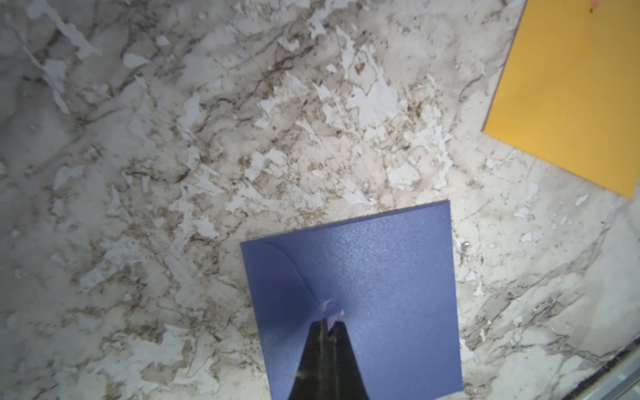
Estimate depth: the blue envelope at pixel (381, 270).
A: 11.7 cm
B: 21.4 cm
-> A
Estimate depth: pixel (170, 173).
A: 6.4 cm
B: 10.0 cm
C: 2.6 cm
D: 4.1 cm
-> B
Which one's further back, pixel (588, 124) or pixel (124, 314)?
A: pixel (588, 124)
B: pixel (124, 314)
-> A
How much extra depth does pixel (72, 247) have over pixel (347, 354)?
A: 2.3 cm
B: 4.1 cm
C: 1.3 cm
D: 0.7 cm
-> A
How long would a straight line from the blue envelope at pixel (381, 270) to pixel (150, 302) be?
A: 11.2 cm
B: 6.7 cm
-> A
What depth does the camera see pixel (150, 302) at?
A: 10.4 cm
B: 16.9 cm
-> A
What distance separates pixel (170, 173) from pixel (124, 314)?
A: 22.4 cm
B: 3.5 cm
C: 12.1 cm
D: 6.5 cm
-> D
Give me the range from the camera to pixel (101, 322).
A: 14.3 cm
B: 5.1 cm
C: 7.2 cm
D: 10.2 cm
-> D
